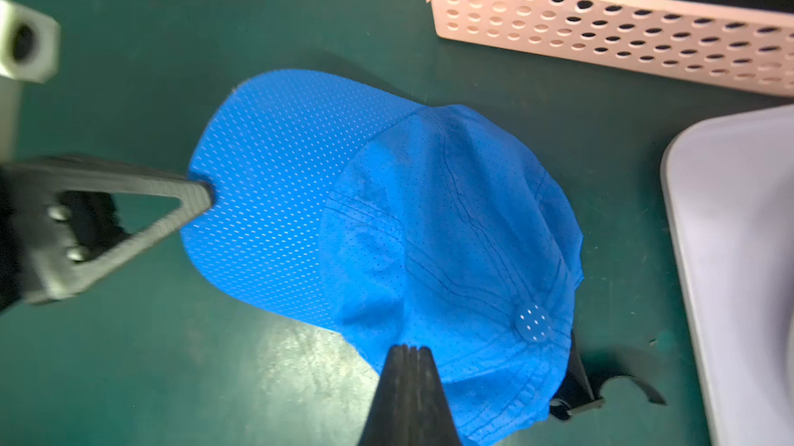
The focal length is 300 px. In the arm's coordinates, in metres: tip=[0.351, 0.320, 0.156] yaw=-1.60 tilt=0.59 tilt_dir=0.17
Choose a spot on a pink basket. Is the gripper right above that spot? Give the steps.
Pink basket: pixel (499, 5)
Spot straight below the gripper: (416, 326)
Offset right in the image ~ 0.047 m
Offset up in the image ~ 0.173 m
Image right, in the arm's axes = (cos(yaw), sin(yaw)) = (cos(-1.60), sin(-1.60)) = (-0.029, -1.000)
Image up, in the arm's axes = (-sin(yaw), cos(yaw)) = (1.000, -0.029)
Move = offset right * image right + offset up * image up = 0.047 * (-0.029, -1.000) + 0.173 * (1.000, -0.029) = (0.172, -0.052) m
New position = tip + move = (0.351, 0.320) + (0.172, -0.052) = (0.523, 0.268) m
Distance to move = sqrt(0.172**2 + (-0.052)**2) = 0.180 m
Lined up (within 0.02 m)? 0.180 >= 0.02, so no
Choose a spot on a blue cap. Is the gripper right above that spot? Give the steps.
Blue cap: pixel (389, 224)
Spot straight below the gripper: (416, 326)
Offset right in the image ~ -0.017 m
Offset up in the image ~ 0.042 m
Image right, in the arm's axes = (cos(yaw), sin(yaw)) = (cos(-1.60), sin(-1.60)) = (-0.029, -1.000)
Image up, in the arm's axes = (-sin(yaw), cos(yaw)) = (1.000, -0.029)
Move = offset right * image right + offset up * image up = -0.017 * (-0.029, -1.000) + 0.042 * (1.000, -0.029) = (0.042, 0.016) m
New position = tip + move = (0.351, 0.320) + (0.042, 0.016) = (0.393, 0.336) m
Distance to move = sqrt(0.042**2 + 0.016**2) = 0.045 m
Lined up (within 0.02 m)? 0.045 >= 0.02, so no
